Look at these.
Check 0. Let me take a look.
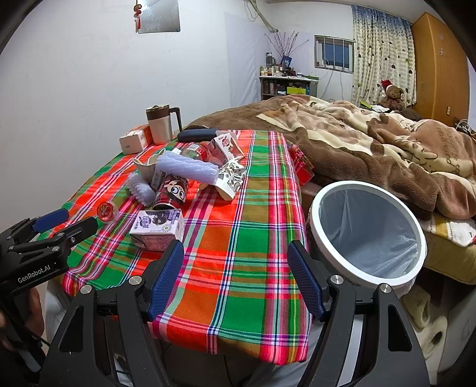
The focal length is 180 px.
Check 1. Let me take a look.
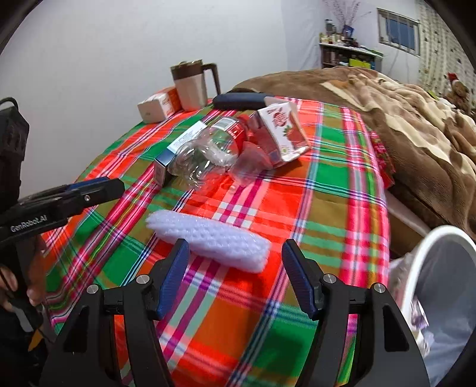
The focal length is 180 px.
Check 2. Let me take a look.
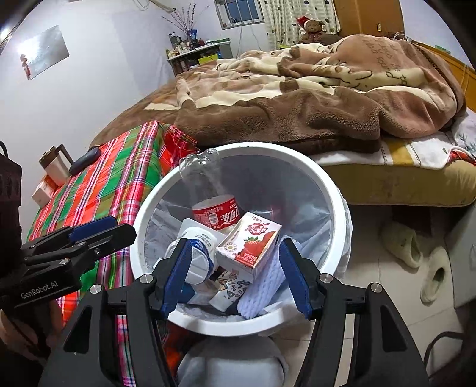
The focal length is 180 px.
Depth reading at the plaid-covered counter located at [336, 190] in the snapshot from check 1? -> It's roughly 7.3 inches from the lens.
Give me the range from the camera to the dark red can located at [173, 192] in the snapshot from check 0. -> It's 10.8 inches away.
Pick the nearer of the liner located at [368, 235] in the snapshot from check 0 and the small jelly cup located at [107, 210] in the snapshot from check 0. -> The small jelly cup is the nearer one.
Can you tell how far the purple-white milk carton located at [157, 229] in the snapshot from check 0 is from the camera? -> 8.9 inches.
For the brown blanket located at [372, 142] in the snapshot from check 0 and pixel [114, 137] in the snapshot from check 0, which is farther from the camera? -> pixel [114, 137] in the snapshot from check 0
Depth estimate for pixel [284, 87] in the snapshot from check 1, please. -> 18.2 inches.
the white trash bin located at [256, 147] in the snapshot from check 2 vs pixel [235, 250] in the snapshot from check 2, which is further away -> That would be the white trash bin located at [256, 147] in the snapshot from check 2.
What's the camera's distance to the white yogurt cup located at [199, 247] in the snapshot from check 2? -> About 6.7 inches from the camera.
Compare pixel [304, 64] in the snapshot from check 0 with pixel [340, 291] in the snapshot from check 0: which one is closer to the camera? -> pixel [340, 291] in the snapshot from check 0
